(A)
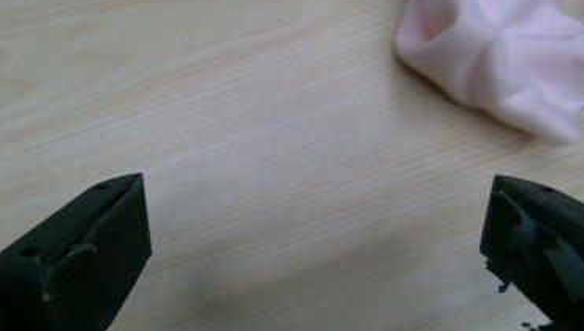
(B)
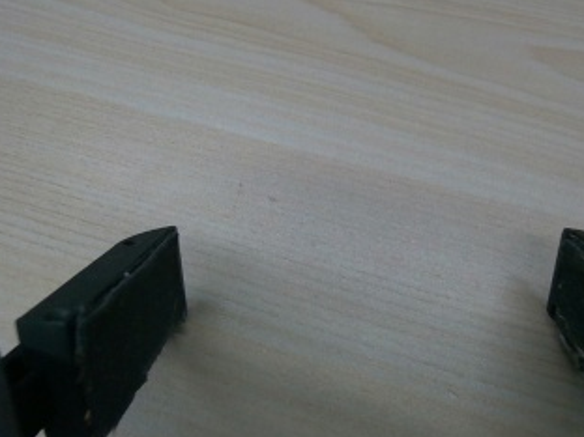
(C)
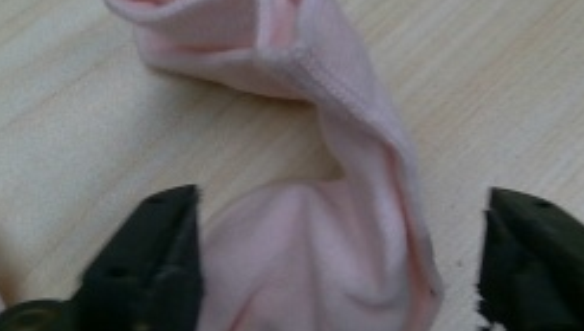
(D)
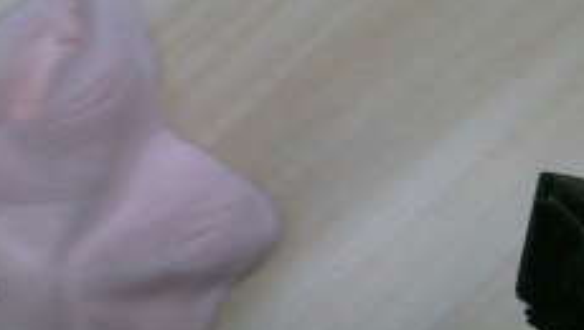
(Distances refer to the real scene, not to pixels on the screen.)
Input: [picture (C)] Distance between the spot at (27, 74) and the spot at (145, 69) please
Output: approximately 2.8 centimetres
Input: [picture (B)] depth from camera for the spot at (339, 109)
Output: approximately 13.3 centimetres
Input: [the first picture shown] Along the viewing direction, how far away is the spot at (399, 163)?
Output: approximately 12.8 centimetres
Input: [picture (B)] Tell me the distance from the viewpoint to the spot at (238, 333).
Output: approximately 10.3 centimetres
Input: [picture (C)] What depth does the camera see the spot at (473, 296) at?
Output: approximately 12.6 centimetres
